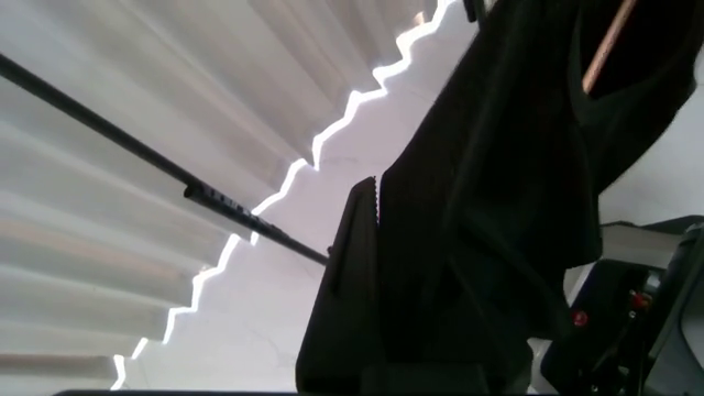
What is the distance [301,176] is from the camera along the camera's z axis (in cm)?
151.7

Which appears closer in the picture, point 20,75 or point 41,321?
point 20,75

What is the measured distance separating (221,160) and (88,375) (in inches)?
39.38

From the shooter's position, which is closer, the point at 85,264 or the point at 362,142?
the point at 85,264

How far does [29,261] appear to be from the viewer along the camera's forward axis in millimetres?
1028

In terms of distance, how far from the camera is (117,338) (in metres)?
1.354

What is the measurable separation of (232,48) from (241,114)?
22.4 centimetres

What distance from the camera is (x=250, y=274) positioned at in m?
1.415

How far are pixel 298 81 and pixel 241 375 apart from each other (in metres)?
1.086

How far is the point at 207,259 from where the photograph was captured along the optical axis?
145.8 cm

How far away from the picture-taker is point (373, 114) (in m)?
1.492

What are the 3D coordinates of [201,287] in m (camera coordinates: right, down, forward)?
(-0.614, 0.371, 1.484)

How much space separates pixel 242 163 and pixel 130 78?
473mm

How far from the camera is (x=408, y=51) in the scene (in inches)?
60.76

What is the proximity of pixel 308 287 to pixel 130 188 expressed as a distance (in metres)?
0.669

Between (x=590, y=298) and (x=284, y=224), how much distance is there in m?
1.053

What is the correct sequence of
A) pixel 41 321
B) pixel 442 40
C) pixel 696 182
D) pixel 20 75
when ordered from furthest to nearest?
pixel 442 40, pixel 41 321, pixel 696 182, pixel 20 75

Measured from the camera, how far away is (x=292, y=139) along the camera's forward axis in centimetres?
143.8

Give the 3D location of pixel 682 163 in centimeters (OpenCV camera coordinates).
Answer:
(90.0, -9.5, 96.0)

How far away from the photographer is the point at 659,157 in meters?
0.989

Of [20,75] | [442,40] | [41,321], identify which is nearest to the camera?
[20,75]

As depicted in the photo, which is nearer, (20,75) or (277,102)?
(20,75)

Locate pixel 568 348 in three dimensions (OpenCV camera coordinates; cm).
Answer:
(42.6, 29.3, 69.3)
